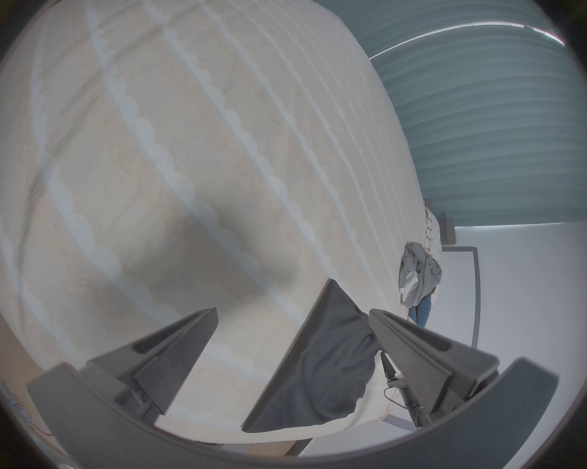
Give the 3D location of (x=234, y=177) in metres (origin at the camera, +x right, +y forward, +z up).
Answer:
(-0.052, 0.136, 0.051)

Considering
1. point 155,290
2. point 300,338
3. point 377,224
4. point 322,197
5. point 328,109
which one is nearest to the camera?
point 155,290

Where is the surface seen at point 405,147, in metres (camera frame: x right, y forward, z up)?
(0.655, 0.780, 0.505)

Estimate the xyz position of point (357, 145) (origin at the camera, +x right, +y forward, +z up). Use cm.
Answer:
(12.9, 29.8, 17.9)

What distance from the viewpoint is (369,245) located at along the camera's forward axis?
0.308m

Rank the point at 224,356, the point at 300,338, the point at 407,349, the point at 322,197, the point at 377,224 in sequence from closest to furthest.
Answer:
the point at 407,349 → the point at 224,356 → the point at 300,338 → the point at 322,197 → the point at 377,224

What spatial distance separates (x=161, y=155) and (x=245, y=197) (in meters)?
0.078

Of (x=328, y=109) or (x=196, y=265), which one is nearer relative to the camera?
(x=196, y=265)

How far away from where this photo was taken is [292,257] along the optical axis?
17.7 centimetres

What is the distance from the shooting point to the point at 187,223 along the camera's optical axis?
0.110 m

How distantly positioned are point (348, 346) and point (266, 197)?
25.1cm

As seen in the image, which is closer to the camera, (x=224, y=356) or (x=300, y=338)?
(x=224, y=356)

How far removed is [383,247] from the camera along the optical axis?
0.365 meters

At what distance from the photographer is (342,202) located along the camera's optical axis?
0.809 ft

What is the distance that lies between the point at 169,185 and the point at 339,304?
9.28 inches

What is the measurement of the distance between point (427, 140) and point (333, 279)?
4.900ft

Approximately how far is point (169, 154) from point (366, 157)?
0.354 metres

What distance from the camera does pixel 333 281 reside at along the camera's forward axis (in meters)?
0.215

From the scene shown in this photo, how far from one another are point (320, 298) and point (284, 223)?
11.1 cm

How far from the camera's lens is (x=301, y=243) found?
18.7 centimetres

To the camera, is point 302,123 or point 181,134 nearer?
point 181,134

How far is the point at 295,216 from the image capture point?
0.182 metres

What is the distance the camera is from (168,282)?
9.8cm
